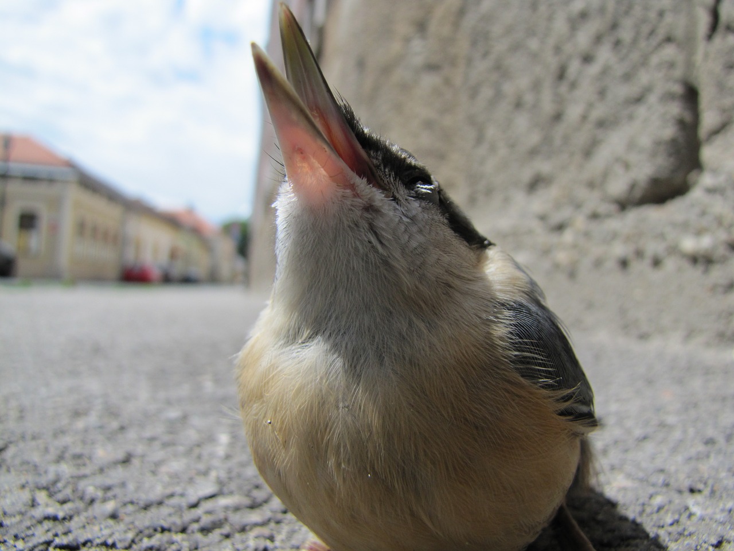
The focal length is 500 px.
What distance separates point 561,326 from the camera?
152 cm

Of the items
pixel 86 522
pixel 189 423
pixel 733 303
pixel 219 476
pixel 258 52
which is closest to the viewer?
pixel 258 52

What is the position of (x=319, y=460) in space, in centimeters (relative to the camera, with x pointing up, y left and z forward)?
(-40, 10, 108)

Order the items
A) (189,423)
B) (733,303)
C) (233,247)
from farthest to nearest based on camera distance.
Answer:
(233,247) → (733,303) → (189,423)

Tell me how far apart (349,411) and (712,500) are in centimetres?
140

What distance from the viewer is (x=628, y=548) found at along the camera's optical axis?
55.7 inches

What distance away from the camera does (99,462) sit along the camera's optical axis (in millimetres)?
1964

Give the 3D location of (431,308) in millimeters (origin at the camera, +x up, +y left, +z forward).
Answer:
(-82, -161, 1237)

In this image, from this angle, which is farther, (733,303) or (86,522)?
(733,303)

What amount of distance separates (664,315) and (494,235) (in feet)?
5.25

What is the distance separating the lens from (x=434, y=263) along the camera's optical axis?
1301 millimetres

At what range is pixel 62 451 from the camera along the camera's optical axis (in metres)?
2.04

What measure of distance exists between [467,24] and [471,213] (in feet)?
6.28

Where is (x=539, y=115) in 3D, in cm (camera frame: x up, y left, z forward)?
(139, -150, 429)

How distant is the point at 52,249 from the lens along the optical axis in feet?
92.5

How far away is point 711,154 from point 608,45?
115 cm

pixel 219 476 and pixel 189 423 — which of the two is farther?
pixel 189 423

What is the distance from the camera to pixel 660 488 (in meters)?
1.77

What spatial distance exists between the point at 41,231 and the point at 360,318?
32816 mm

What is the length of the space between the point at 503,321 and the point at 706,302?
274cm

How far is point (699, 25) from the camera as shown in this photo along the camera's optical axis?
10.7 feet

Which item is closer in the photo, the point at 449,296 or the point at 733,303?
the point at 449,296

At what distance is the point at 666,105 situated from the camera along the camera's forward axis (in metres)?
3.43
